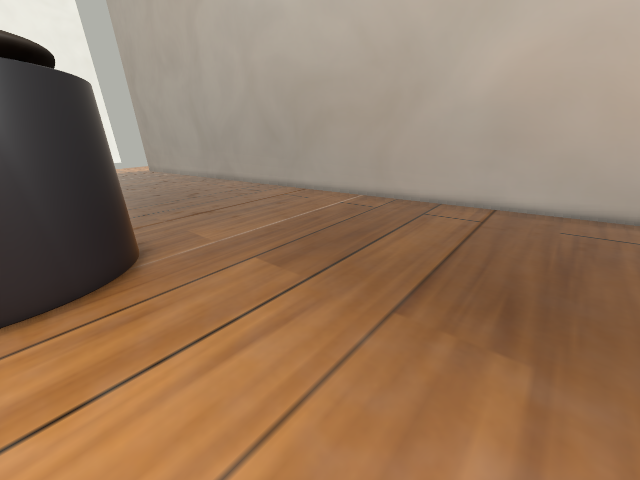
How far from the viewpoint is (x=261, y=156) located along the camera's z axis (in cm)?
131.7

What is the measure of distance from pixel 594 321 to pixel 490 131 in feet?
1.804

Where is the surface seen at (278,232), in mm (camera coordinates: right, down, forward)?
(-97, -17, 640)

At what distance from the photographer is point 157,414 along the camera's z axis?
22.1 cm

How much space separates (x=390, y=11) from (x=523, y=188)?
1.969ft

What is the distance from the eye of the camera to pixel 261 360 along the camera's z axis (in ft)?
0.887

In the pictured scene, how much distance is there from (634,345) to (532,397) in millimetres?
145

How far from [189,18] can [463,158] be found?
1.505 meters

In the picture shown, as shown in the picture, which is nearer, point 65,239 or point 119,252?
point 65,239

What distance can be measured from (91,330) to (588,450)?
47.3 cm

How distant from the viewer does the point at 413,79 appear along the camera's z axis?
777 millimetres

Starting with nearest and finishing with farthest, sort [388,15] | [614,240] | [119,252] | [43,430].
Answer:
[43,430] → [119,252] → [614,240] → [388,15]

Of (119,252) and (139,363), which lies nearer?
(139,363)

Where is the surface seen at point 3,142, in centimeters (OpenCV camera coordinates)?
(-35.7, -11.0, 31.1)

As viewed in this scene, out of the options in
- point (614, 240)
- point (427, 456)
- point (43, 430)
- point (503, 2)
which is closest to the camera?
point (427, 456)

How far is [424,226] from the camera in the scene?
0.634m

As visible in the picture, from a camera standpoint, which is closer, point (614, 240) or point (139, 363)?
point (139, 363)

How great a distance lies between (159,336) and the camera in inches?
12.25

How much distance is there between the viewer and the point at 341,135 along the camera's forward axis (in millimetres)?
987

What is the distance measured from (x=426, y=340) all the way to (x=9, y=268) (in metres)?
0.490

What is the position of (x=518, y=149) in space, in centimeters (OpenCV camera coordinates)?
(48.2, -22.0, 66.7)

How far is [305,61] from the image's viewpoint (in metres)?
0.997

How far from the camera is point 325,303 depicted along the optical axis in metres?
0.358
